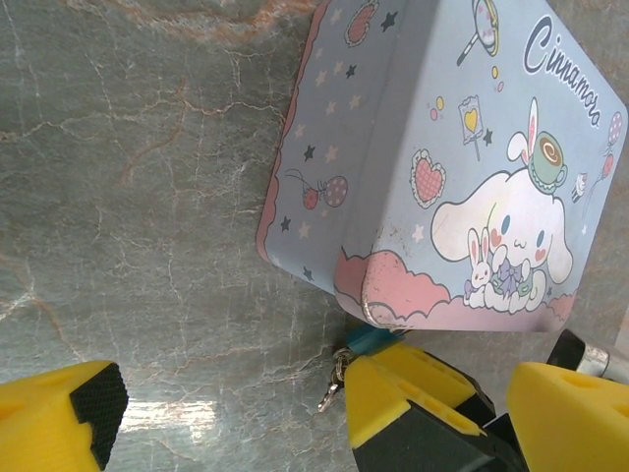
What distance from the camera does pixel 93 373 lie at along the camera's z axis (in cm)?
8.2

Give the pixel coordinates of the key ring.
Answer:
[334,388]

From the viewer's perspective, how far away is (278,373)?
7.92 inches

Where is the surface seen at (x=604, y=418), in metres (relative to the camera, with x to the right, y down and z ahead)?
(0.050, 0.031, 0.065)

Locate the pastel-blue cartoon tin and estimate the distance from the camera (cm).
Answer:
(443, 167), 12.8 cm

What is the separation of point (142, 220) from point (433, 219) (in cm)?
10.7

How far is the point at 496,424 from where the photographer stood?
202 mm

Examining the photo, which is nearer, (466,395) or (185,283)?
(185,283)

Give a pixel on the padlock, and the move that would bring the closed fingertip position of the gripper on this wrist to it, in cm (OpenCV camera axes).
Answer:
(371,339), offset (3.5, 2.5, 13.2)

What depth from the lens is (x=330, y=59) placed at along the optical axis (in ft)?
0.498

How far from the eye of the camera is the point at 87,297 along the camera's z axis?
14.2 centimetres

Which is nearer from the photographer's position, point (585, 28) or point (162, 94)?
point (162, 94)

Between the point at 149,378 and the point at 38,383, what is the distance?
91 millimetres

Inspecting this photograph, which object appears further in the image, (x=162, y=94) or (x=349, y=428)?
(x=349, y=428)

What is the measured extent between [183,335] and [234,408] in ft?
0.167

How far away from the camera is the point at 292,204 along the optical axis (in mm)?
158

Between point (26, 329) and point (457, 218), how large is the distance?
0.156 metres

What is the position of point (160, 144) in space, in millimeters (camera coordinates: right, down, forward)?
(-56, -35, 146)

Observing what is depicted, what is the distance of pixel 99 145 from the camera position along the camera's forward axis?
134mm

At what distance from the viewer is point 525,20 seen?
13.5 cm
